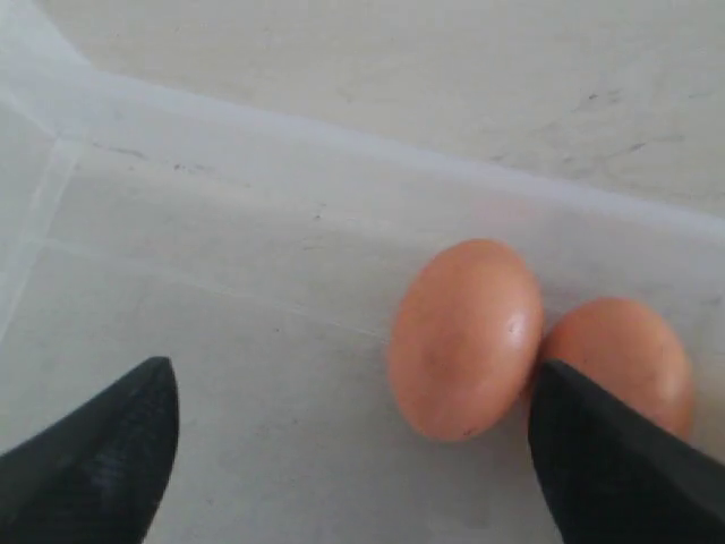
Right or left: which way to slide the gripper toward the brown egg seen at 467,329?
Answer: right
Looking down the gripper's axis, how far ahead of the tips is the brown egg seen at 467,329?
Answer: Around 1.4in forward.
